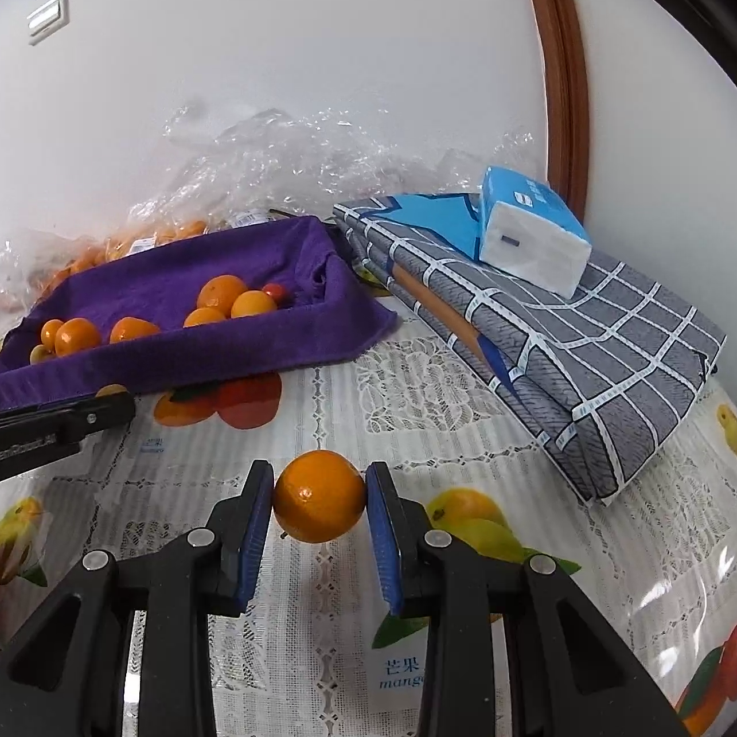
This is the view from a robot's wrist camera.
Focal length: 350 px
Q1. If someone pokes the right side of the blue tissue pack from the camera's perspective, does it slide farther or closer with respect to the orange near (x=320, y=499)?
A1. Closer

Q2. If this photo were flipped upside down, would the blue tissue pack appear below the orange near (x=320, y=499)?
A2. Yes

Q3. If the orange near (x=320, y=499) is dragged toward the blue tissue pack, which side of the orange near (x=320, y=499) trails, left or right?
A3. Left

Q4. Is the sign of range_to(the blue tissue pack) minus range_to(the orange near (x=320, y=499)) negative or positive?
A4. Positive

